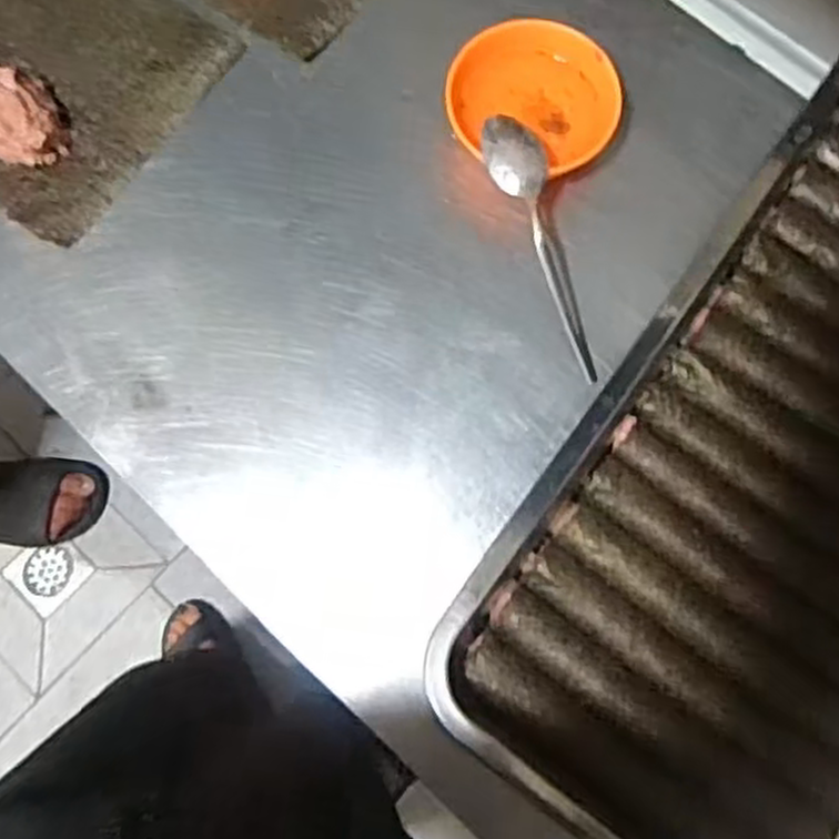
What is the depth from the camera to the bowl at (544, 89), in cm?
56.6
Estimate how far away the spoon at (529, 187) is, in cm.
54.0
